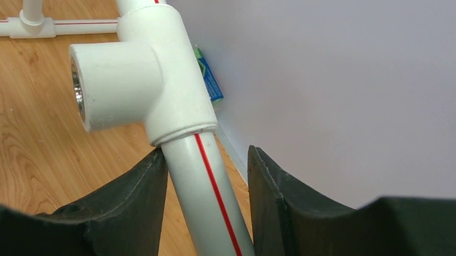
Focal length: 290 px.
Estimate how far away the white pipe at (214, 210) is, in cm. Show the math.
Real span ≈ 2.3 cm
Endpoints: (185, 221), (237, 203)
Span in the image = √((237 − 185)² + (221 − 203)²) = 55 px
Distance = focal length × real span ÷ span in the image = 290 × 2.3 ÷ 55 = 12.1 cm
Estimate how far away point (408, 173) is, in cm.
40.1
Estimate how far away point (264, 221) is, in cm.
9.8
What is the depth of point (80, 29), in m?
0.527
